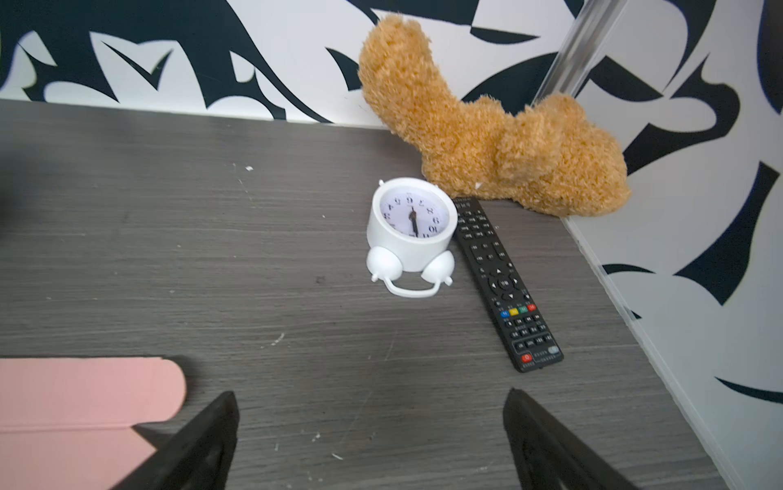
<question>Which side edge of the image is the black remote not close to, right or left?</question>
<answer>Left.</answer>
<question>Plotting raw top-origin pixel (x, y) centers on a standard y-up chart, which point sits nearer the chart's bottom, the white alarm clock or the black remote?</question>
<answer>The white alarm clock.</answer>
